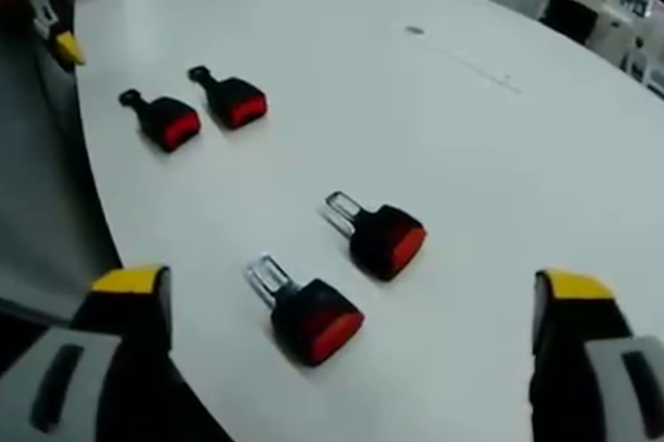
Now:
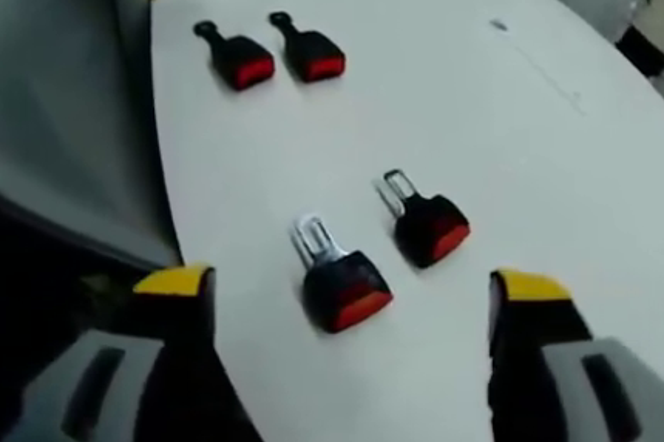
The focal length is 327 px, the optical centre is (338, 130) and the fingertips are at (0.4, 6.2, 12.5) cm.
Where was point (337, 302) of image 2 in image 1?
[309, 334]
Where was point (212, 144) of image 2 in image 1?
[154, 208]
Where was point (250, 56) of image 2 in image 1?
[175, 115]
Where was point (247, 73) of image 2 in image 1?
[174, 132]
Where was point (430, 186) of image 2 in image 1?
[373, 200]
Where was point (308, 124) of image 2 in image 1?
[241, 168]
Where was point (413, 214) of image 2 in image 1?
[363, 230]
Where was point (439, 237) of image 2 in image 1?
[395, 247]
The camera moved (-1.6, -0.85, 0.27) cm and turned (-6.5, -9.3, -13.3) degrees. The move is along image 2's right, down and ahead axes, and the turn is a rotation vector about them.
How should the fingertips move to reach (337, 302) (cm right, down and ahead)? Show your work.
Same point in image 1: (309, 334)
Lens distortion: too large to triangulate
Estimated depth ≈ 18.5 cm
Right of the camera ≈ -0.1 cm
Down from the camera ≈ 10.8 cm
From the fingertips = (right, down, depth) − fingertips = (-0.1, 10.8, 18.5) − (0.4, 6.2, 12.5) = (-0.5, 4.6, 6.0) cm
Between the fingers? no
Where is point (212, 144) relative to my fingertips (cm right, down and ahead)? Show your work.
Same point in image 1: (154, 208)
Lens distortion: too large to triangulate
Estimated depth ≈ 28.5 cm
Right of the camera ≈ -11.6 cm
Down from the camera ≈ 1.3 cm
From the fingertips = (right, down, depth) − fingertips = (-11.6, 1.3, 28.5) − (0.4, 6.2, 12.5) = (-12.0, -4.9, 16.0) cm
Between the fingers? no
